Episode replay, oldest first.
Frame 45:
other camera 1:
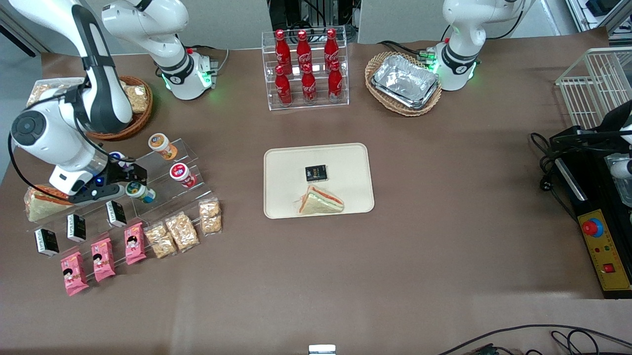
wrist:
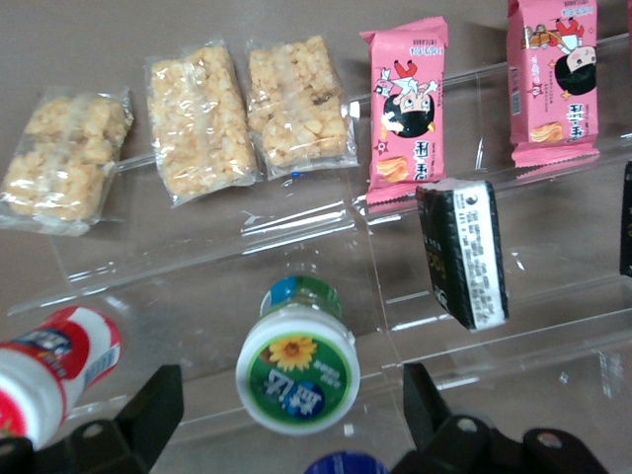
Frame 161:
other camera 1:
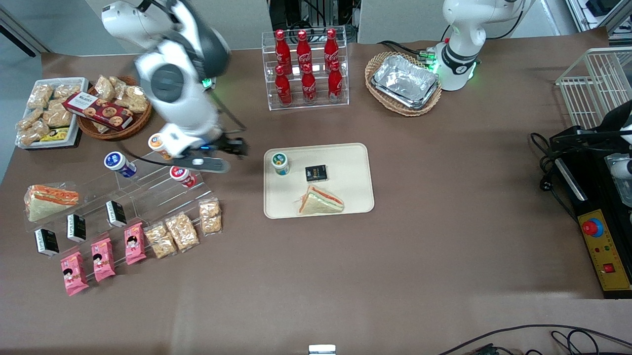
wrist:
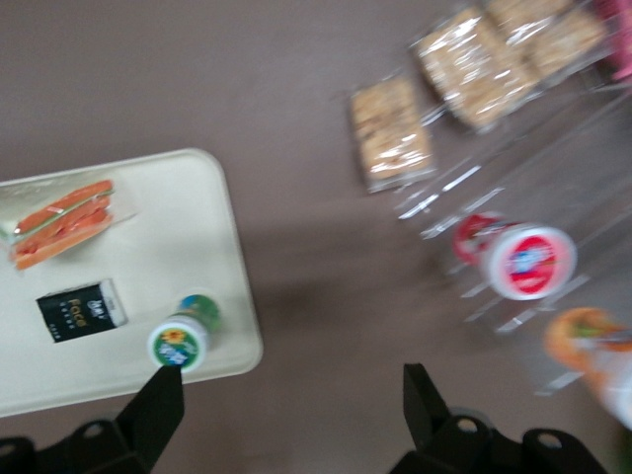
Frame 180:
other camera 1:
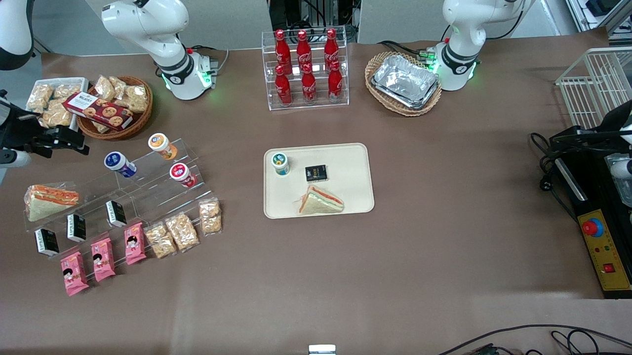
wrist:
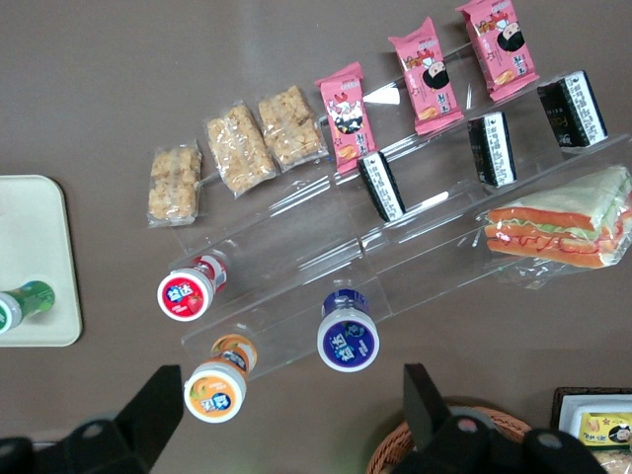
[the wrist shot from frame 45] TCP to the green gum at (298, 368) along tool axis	0.8 centimeters
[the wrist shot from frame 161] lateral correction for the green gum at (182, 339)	12.3 centimeters left
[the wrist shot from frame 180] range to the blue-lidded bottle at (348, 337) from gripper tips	18.5 centimeters
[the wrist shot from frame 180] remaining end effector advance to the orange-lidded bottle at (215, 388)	18.0 centimeters
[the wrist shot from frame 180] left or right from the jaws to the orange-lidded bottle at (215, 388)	left
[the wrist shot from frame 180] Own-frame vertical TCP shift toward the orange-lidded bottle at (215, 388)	down
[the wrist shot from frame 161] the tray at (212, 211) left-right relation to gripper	left
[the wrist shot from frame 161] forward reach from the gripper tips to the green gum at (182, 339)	19.9 centimeters
